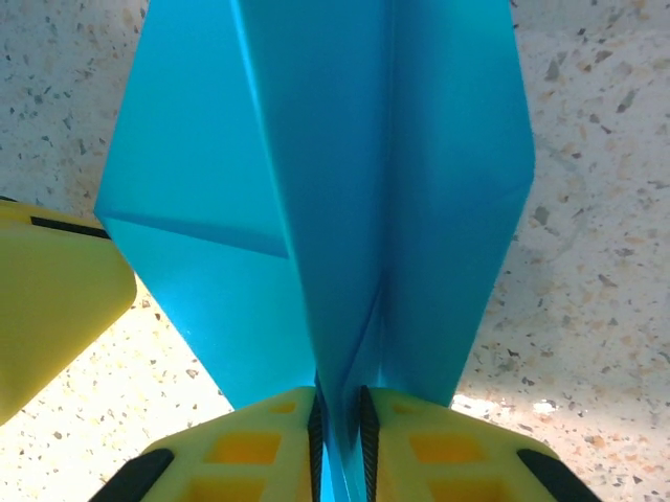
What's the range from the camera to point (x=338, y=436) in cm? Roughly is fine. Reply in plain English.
Point (x=338, y=436) sits about 9 centimeters away.
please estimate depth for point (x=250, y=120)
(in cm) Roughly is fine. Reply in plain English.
Close to 11 centimeters.
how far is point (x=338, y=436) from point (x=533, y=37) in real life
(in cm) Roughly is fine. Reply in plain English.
Around 10 centimeters, point to point.
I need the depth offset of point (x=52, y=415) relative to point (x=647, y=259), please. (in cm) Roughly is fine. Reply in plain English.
Roughly 6 centimeters farther from the camera.
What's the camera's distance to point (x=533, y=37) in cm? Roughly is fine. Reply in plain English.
I'd say 9 centimeters.
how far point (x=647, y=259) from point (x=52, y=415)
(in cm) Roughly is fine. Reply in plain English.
Approximately 20 centimeters.
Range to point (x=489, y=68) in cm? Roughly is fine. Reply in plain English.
Point (x=489, y=68) sits about 8 centimeters away.
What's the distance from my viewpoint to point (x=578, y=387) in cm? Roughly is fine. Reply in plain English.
The camera is 10 centimeters from point (x=578, y=387).
